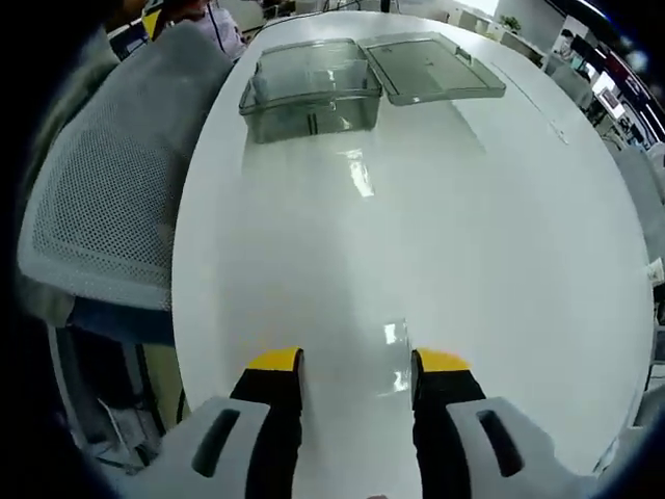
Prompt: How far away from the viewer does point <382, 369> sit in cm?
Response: 12.2 cm

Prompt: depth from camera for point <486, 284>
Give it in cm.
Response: 14.0 cm

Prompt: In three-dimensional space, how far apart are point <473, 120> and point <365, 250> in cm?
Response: 21.8 cm

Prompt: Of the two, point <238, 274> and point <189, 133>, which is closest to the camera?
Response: point <238, 274>

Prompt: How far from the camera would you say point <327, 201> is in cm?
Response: 15.7 cm

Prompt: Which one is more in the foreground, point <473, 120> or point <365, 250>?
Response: point <365, 250>

